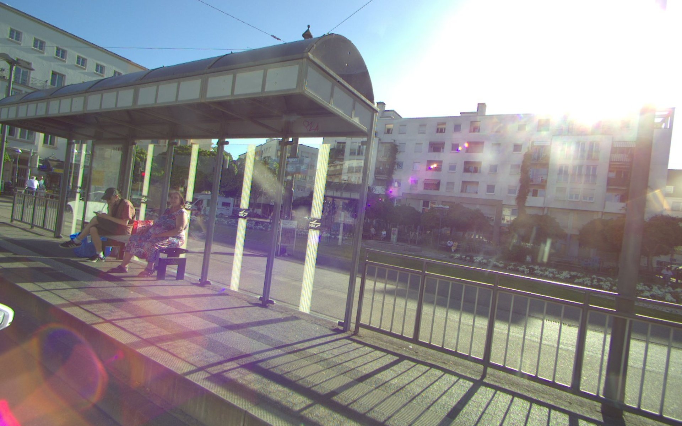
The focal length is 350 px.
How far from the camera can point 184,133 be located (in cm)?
598

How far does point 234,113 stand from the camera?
393 cm

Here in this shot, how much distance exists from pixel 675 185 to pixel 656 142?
90.6m

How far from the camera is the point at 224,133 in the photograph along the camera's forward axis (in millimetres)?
5390

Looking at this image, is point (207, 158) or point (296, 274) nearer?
point (296, 274)

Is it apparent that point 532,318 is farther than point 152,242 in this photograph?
Yes

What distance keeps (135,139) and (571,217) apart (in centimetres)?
4985

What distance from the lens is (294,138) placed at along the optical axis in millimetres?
4674

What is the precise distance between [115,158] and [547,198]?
4869 centimetres

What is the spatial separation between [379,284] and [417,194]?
46602 mm

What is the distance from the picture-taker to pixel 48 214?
8.40 m

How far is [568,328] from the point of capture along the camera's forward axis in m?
7.16

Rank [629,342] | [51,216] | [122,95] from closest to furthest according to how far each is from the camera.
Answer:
[122,95]
[629,342]
[51,216]

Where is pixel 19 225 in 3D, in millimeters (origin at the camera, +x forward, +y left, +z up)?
(9481, 8752, -78)

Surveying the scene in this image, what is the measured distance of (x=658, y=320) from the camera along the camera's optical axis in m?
2.66

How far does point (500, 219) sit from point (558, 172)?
891cm

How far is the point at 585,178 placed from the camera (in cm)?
4288

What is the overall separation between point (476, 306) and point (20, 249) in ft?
29.7

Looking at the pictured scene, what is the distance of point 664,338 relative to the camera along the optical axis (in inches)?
279

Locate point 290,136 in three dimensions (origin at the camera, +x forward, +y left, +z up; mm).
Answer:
(4674, 696, 1108)

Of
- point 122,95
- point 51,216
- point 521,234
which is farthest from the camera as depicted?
point 521,234

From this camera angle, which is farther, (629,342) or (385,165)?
(385,165)

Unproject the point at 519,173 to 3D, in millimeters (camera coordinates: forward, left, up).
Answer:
(47124, -23844, 6391)
